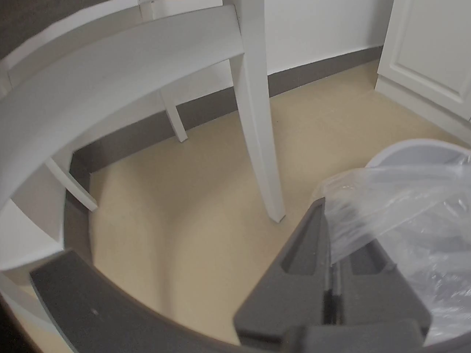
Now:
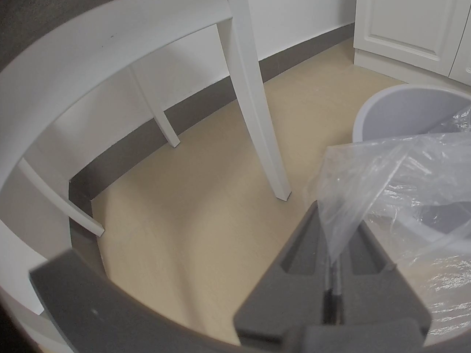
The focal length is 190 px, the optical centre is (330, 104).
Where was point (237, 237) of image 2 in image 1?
[223, 248]
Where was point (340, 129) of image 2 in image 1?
[348, 159]
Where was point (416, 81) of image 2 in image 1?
[435, 118]
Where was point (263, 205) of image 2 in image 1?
[255, 222]
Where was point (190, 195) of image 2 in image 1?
[186, 195]
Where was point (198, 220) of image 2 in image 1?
[189, 222]
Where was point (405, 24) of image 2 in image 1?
[434, 59]
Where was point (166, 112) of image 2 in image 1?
[178, 107]
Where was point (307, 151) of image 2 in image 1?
[309, 175]
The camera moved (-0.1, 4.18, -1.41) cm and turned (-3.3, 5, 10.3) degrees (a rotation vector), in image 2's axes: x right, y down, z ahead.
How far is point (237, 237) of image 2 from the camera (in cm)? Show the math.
In image 1: (223, 248)
Lens distortion: too large to triangulate
Depth by eye ≈ 28.9 cm
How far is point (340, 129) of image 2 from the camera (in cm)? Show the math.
In image 1: (348, 159)
Lens distortion: small
Without the rotation = (348, 159) rotated by (3.3, -5, -10.3) degrees = (340, 145)
Parallax in y = 145 − 129 = 16 px
Pixels from centre = 145 − 104 = 41 px
Depth = (focal length × move down − pixels from centre × move ahead) / parallax = (190 × 4.18 − 41 × (-1.41)) / 16 = (794.2 − (-57.81)) / 16 = 852.01 / 16 = 53.3 cm
